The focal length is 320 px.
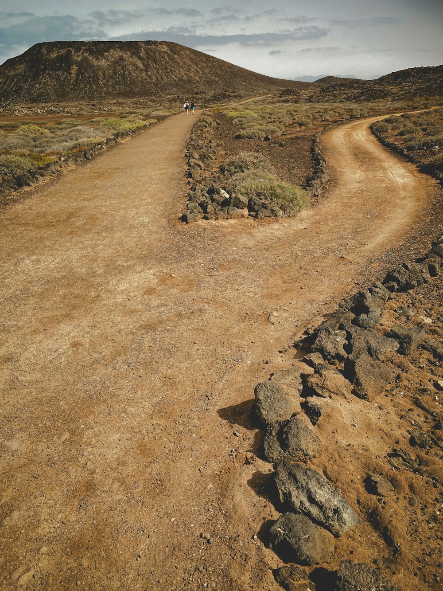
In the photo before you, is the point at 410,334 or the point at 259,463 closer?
the point at 259,463

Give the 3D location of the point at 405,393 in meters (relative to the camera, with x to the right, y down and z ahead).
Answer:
(2.92, 1.55, 5.00)

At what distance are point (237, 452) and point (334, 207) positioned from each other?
12194 mm

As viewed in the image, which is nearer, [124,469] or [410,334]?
[124,469]

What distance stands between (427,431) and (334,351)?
1.76 meters

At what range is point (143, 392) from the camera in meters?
5.33

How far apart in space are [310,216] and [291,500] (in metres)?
11.4

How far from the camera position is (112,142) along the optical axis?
2656 centimetres

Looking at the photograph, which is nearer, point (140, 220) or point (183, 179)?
point (140, 220)

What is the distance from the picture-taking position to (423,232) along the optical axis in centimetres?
1107

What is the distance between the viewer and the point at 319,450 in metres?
4.12

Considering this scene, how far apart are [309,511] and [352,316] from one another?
395 centimetres

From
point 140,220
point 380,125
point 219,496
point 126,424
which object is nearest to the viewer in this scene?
point 219,496

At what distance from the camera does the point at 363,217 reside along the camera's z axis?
499 inches

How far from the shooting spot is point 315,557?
308 centimetres

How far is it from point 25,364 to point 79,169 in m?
17.1

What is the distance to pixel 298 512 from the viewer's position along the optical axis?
11.3 ft

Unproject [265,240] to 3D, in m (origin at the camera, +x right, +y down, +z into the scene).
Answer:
(1.53, -1.92, 10.95)

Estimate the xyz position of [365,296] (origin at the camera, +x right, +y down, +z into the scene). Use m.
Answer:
(3.02, 0.03, 6.63)

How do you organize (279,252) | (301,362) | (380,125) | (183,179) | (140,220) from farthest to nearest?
(380,125), (183,179), (140,220), (279,252), (301,362)

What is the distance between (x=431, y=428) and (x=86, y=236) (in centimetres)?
1082

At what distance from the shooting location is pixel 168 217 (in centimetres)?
1241

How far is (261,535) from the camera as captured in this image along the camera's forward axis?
3.43m
